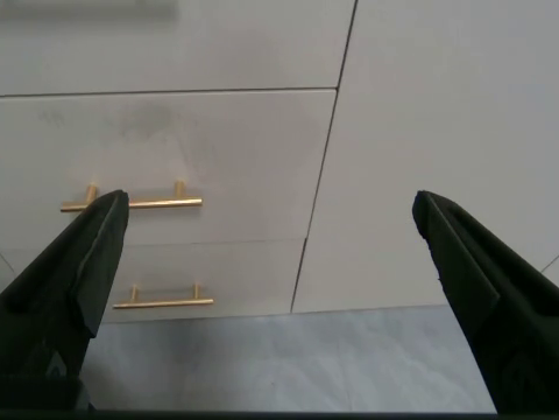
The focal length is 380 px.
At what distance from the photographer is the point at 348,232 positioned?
53.5cm

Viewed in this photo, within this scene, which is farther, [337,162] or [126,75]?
[337,162]

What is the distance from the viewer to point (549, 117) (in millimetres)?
412

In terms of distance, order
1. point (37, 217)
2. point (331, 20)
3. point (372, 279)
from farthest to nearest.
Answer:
point (372, 279) > point (37, 217) > point (331, 20)

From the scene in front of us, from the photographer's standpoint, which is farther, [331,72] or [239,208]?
[239,208]

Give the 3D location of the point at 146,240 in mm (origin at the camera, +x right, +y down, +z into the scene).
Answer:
(-174, 41, 483)

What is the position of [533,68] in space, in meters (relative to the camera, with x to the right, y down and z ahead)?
(0.228, -0.128, 0.363)

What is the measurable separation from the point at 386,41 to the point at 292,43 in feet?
0.255

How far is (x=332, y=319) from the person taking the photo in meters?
0.795

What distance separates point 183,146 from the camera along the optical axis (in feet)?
1.223

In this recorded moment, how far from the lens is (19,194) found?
387 mm

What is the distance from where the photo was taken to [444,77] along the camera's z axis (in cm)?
35.8

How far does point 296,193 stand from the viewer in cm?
45.4

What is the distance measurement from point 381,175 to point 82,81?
0.325 m

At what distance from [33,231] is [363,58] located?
41.5cm

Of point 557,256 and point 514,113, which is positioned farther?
point 557,256

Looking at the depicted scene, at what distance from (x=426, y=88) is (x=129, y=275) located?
0.450m

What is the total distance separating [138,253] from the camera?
1.654ft

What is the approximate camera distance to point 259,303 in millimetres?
682

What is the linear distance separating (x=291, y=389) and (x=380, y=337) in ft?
0.689

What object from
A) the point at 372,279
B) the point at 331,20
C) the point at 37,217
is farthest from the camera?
the point at 372,279

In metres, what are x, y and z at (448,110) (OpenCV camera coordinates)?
(0.165, -0.098, 0.389)

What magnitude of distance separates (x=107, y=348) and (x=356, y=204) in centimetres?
55.2
